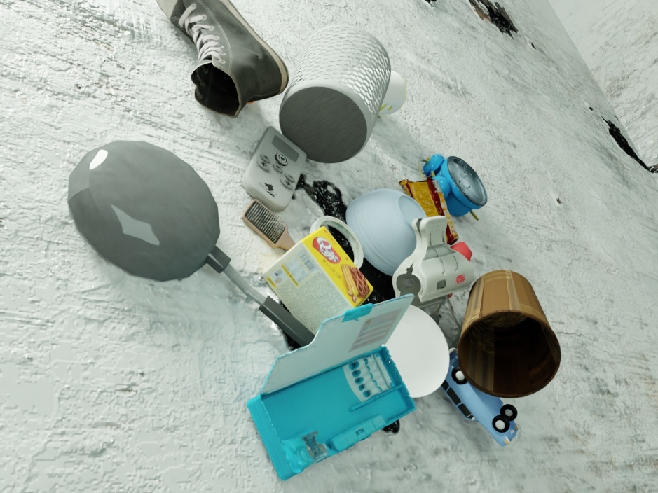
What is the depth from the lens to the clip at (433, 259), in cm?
95.3
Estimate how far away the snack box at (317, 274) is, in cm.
80.1
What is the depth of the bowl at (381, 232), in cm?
101.0
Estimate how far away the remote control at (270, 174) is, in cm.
92.4
